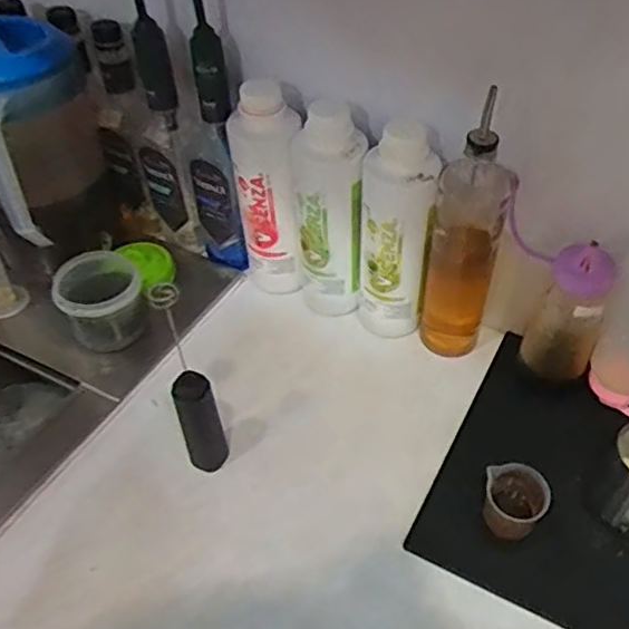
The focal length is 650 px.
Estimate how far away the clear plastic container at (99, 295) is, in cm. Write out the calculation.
Endpoints: (98, 250), (98, 353)
Actual size ≈ 11.7 cm
Apparent size = 353 − 250 = 103 px
Distance = focal length × actual size / apparent size = 650 × 11.7 / 103 = 73.8 cm
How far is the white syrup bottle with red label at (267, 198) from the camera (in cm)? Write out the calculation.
Endpoints: (265, 78), (265, 291)
Actual size ≈ 24.5 cm
Apparent size = 291 − 78 = 213 px
Distance = focal length × actual size / apparent size = 650 × 24.5 / 213 = 74.8 cm
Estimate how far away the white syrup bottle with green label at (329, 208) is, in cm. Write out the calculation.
Endpoints: (332, 101), (318, 313)
Actual size ≈ 24.0 cm
Apparent size = √((332 − 318)² + (313 − 101)²) = 212 px
Distance = focal length × actual size / apparent size = 650 × 24.0 / 212 = 73.6 cm
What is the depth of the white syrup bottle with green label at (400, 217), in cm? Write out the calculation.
Endpoints: (408, 121), (376, 334)
Actual size ≈ 23.5 cm
Apparent size = √((408 − 376)² + (334 − 121)²) = 215 px
Distance = focal length × actual size / apparent size = 650 × 23.5 / 215 = 71.0 cm
